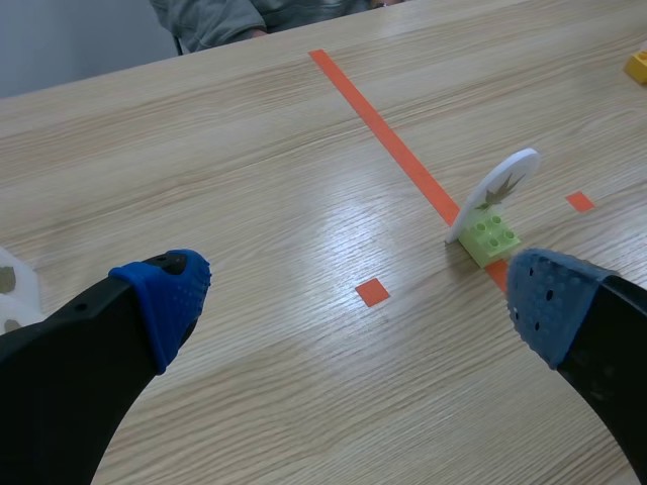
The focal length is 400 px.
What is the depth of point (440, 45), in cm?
49.3
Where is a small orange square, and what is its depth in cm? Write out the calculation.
Pixel: (371, 290)
Edges: (362, 298), (383, 286)
Size in pixels = sqrt((383 - 362)^2 + (298 - 286)^2) = 24 px
Actual size: about 1.9 cm
Depth = focal length * actual size / size in pixels = 400 * 1.9 / 24 = 31.7 cm
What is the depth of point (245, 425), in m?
0.253
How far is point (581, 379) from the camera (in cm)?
8.6
